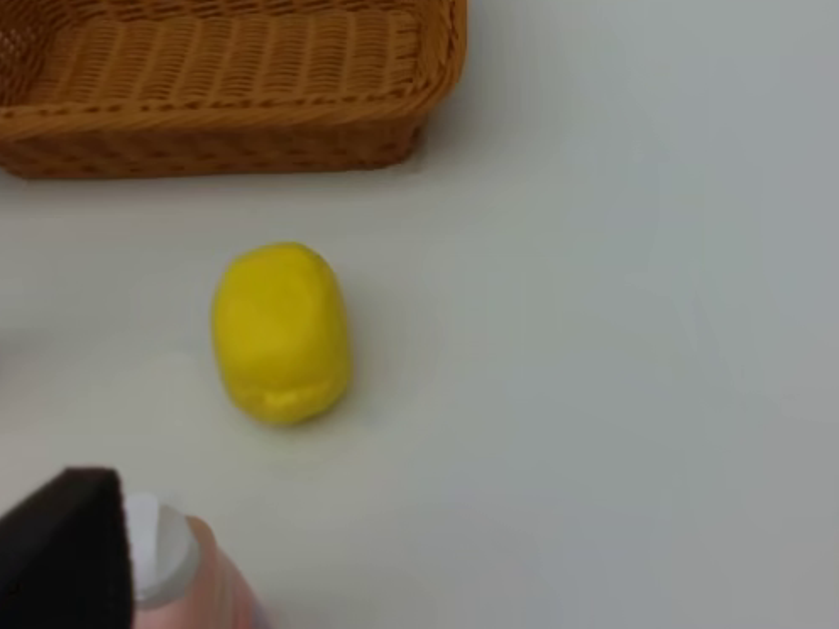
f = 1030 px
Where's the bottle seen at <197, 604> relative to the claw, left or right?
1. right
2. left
2.

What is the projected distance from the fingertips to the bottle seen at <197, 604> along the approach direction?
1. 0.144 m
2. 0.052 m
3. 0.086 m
1.

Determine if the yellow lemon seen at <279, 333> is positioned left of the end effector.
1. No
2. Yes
2.

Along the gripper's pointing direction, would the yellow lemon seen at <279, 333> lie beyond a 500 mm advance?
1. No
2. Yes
1.

